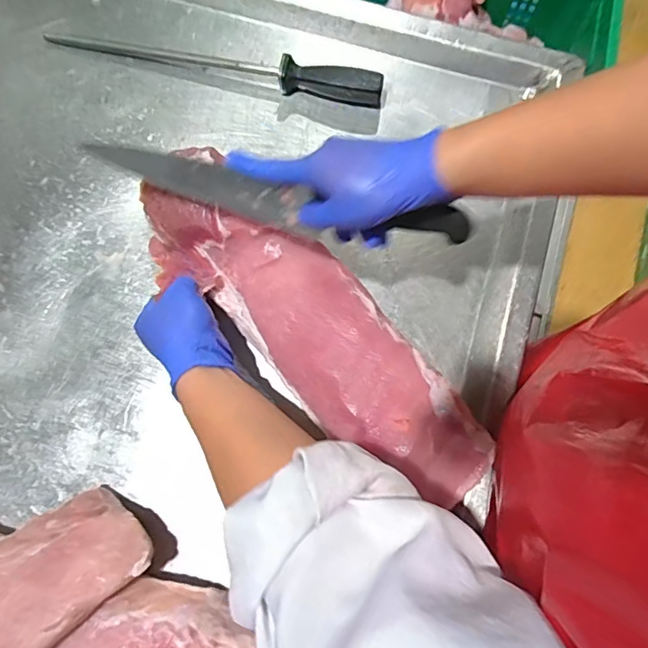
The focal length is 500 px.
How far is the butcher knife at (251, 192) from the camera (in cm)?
44.5
